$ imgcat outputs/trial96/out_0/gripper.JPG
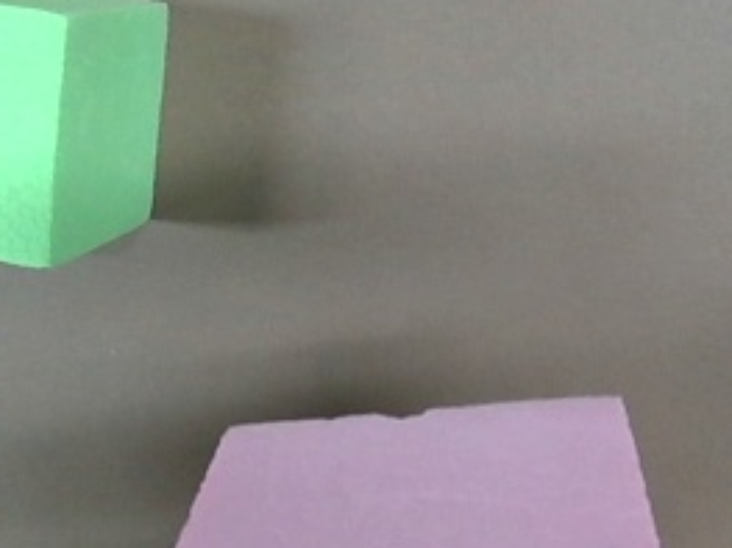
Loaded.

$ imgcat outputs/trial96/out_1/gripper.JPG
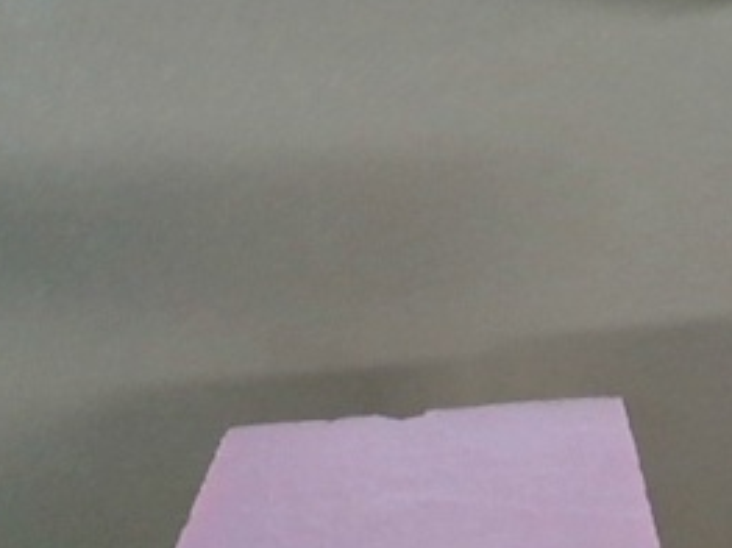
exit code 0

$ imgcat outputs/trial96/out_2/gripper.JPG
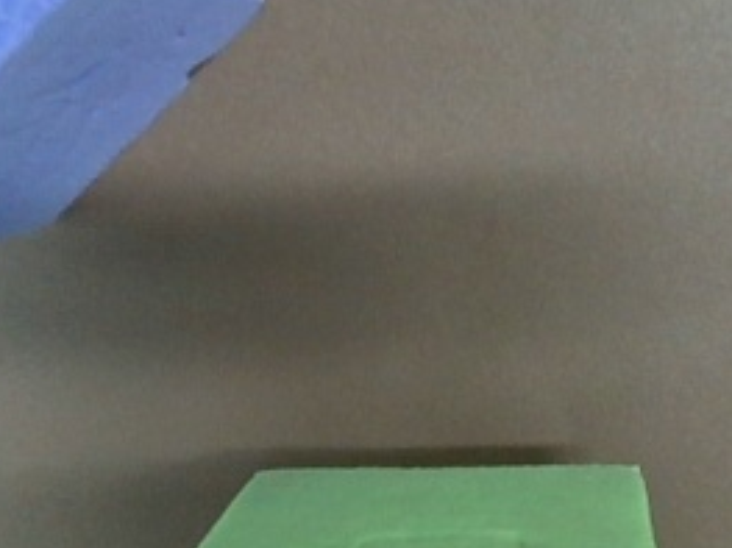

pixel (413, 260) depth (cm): 18.8
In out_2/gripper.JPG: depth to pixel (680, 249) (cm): 17.6
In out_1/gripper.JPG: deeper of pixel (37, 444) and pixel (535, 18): pixel (37, 444)
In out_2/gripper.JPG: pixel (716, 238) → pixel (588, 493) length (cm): 5.1
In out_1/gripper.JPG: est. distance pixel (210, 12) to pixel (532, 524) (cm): 13.9
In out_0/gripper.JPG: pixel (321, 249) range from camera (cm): 30.4
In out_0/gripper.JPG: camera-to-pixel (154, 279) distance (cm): 31.7
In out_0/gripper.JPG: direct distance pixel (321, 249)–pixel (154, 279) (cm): 5.0
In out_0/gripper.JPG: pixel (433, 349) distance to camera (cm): 30.4
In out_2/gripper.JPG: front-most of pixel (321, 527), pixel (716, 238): pixel (321, 527)
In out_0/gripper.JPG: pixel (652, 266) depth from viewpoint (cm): 28.5
